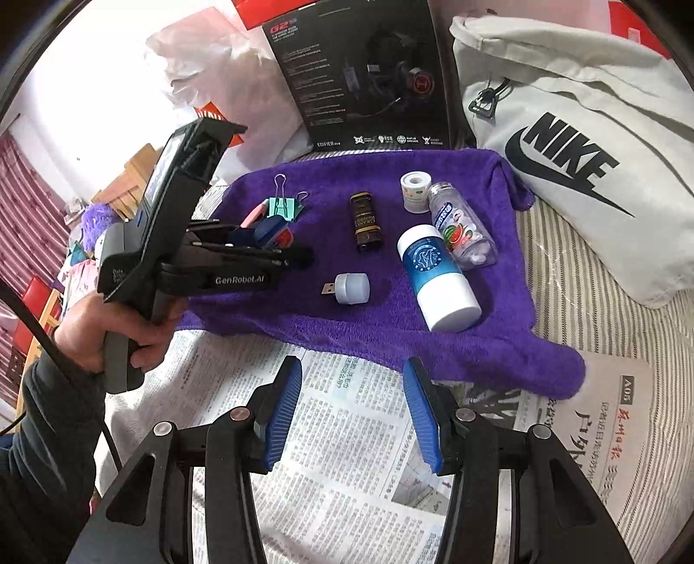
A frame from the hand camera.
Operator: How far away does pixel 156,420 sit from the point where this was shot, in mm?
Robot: 194 mm
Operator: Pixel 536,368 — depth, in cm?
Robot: 12.2 cm
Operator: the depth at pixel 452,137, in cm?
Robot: 28.5 cm
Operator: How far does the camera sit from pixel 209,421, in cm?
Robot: 18.6 cm
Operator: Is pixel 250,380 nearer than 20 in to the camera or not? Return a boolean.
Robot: true
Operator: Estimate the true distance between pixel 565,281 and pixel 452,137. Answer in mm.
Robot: 230 mm
